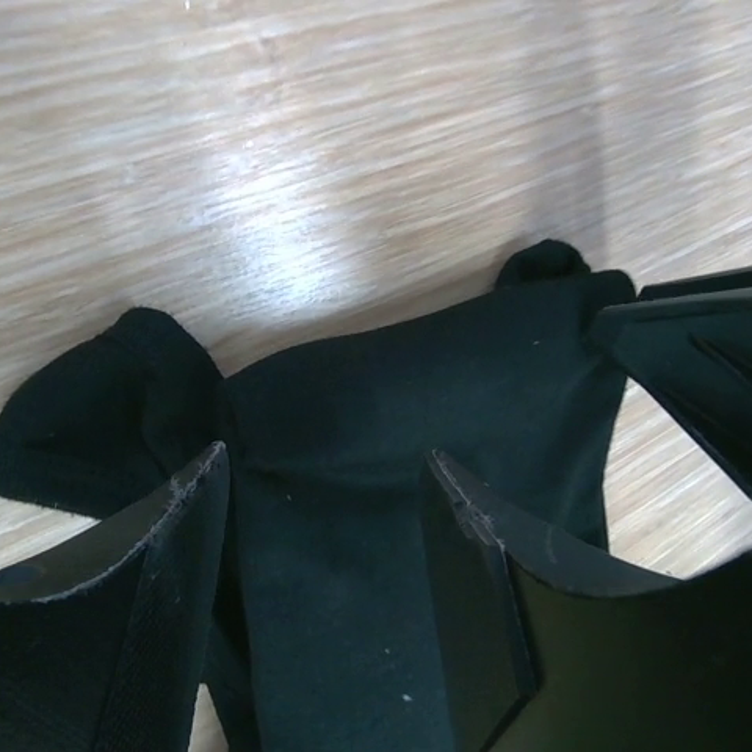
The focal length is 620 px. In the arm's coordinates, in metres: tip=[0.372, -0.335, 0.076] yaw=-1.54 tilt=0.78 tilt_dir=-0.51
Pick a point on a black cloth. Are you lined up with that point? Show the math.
Black cloth: pixel (494, 379)
Going straight down, the gripper lands at: (293, 430)
Offset right in the image ~ 0.071 m
Offset up in the image ~ 0.007 m
Image right, in the arm's axes = (cos(yaw), sin(yaw)) = (cos(-1.54), sin(-1.54)) = (0.031, -1.000)
Image up, in the arm's axes = (-sin(yaw), cos(yaw)) = (1.000, 0.031)
Move = offset right * image right + offset up * image up = 0.071 * (0.031, -1.000) + 0.007 * (1.000, 0.031) = (0.009, -0.071) m
Goal = tip + move = (0.372, -0.335) + (0.009, -0.071) = (0.381, -0.406) m
Length of the move = sqrt(0.009**2 + (-0.071)**2) = 0.072 m
Lined up (within 0.02 m)? 0.072 >= 0.02, so no
